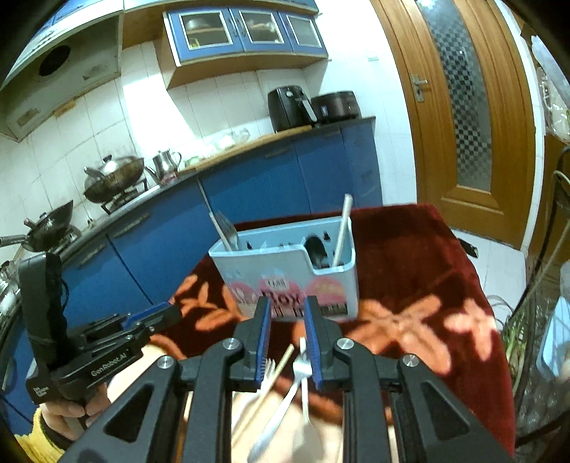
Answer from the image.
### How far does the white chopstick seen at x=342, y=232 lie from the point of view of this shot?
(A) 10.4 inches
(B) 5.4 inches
A

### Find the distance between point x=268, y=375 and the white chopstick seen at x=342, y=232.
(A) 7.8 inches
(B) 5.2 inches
A

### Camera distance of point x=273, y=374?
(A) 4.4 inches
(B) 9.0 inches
B

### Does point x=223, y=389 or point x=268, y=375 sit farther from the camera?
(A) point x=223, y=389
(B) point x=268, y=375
B

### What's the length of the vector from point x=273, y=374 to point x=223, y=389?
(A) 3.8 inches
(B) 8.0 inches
B

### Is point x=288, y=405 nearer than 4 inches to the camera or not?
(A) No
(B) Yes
A

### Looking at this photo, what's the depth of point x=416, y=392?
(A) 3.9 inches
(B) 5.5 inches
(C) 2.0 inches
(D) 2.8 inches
C

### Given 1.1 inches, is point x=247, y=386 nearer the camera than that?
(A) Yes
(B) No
B

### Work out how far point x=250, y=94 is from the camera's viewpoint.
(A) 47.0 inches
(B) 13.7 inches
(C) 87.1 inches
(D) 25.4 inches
A

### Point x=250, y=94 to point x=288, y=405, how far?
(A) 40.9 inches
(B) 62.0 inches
B

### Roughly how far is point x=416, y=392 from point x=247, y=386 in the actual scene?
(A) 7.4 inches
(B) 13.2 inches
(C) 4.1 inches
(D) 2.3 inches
D

